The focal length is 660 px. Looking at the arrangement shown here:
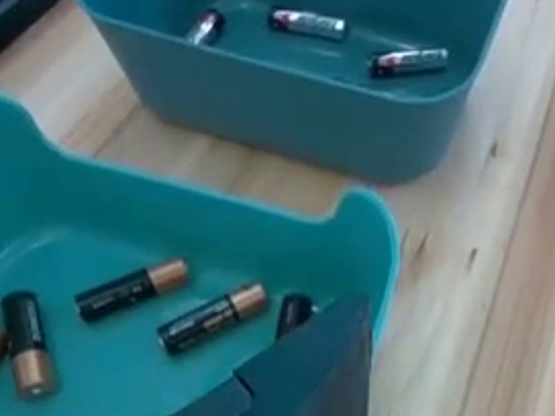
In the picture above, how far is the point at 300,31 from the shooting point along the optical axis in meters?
0.435

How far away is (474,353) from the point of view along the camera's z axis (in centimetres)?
29.9

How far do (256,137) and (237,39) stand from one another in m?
0.097

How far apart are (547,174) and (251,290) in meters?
0.181

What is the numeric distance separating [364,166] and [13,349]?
7.14 inches

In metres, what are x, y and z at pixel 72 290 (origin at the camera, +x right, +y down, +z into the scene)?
(-0.092, 0.039, 0.334)

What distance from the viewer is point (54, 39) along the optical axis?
0.450 m

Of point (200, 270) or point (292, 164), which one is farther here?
point (292, 164)

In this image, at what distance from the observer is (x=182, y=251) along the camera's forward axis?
0.336 meters

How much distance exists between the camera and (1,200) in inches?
13.19

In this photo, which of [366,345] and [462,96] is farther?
[462,96]

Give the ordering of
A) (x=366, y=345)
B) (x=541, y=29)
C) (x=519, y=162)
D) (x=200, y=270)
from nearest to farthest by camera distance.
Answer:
(x=366, y=345) < (x=200, y=270) < (x=519, y=162) < (x=541, y=29)

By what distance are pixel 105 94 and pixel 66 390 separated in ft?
0.603

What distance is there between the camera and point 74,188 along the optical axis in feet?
1.094

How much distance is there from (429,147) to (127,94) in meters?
0.187

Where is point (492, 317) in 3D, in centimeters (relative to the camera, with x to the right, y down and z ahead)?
(10.5, 5.4, 31.0)

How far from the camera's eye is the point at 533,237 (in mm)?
335

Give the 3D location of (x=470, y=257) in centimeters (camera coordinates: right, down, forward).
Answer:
(10.0, 2.6, 33.1)

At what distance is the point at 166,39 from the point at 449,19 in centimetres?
17.7

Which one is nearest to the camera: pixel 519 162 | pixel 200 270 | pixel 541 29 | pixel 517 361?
pixel 517 361

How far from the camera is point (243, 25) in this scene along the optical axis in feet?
1.462

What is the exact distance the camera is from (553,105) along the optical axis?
1.287 feet
